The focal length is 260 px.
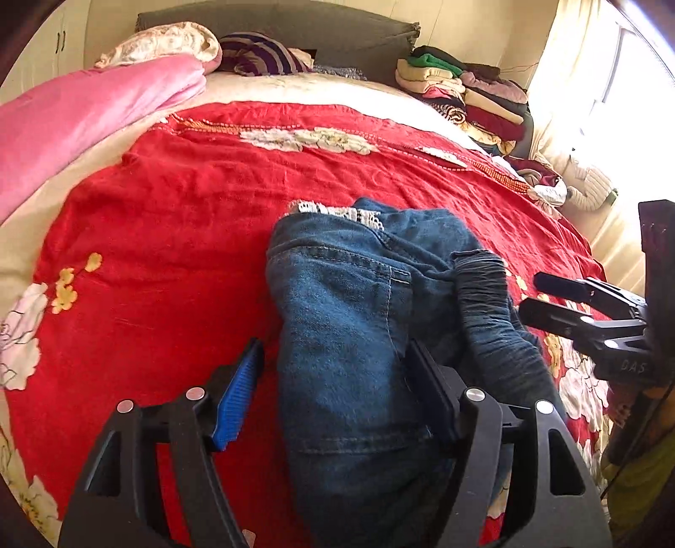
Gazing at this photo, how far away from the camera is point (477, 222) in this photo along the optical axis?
28.9cm

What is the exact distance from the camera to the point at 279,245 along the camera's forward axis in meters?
0.141

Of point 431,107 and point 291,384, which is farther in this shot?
point 431,107

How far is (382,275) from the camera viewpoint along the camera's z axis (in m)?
0.138

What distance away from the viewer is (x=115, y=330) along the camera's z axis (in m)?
0.114

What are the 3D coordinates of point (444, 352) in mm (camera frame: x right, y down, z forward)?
(52, 36, 113)

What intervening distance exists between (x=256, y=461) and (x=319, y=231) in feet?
0.417

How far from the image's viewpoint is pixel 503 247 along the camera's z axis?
27.3 centimetres

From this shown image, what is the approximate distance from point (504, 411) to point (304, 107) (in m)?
0.568

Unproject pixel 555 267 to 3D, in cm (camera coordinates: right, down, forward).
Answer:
(30.9, -1.4, 26.6)

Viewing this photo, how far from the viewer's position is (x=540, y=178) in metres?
1.112

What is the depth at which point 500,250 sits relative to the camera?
0.266m

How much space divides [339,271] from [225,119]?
0.396 metres

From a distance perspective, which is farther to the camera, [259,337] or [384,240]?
[384,240]

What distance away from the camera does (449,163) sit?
0.393 metres

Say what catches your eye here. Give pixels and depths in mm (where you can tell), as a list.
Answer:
- striped cushion (262, 55)
- red flowered blanket (190, 202): 186 mm
- bright window (612, 106)
- pink quilt (85, 118)

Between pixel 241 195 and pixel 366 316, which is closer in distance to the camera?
pixel 366 316

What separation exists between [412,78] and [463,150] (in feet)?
4.292
